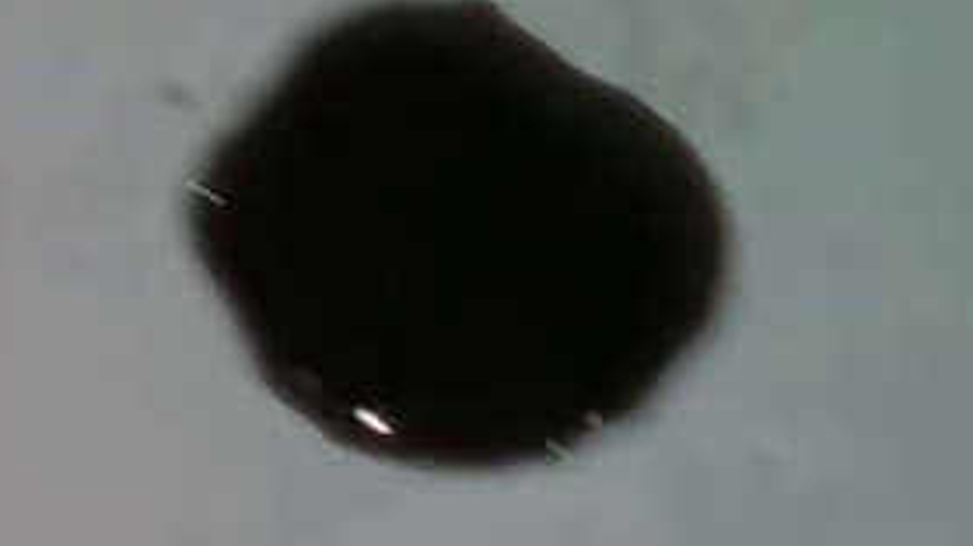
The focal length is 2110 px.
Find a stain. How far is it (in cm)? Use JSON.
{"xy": [463, 246], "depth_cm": 20.1}
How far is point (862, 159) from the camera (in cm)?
20.2
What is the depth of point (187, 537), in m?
0.196
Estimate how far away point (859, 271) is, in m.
0.200
